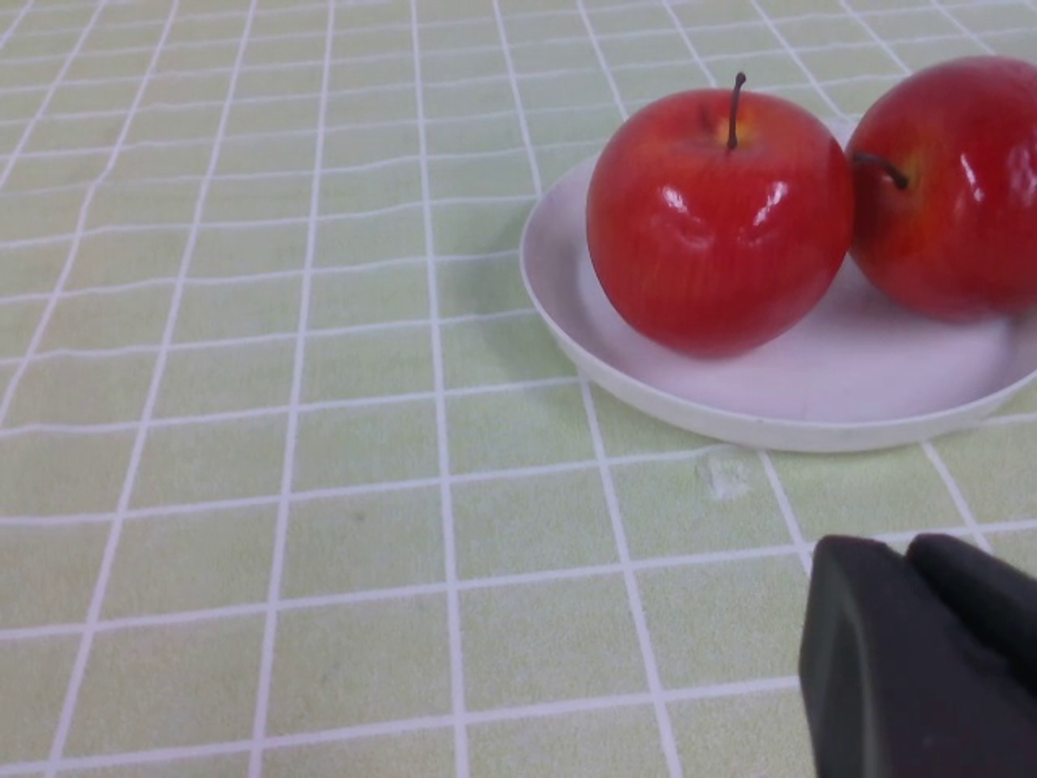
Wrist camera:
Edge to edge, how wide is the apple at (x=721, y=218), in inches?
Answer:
3.1 inches
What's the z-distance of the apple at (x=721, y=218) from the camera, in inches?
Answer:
10.9 inches
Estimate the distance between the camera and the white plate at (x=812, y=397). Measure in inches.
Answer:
12.0 inches
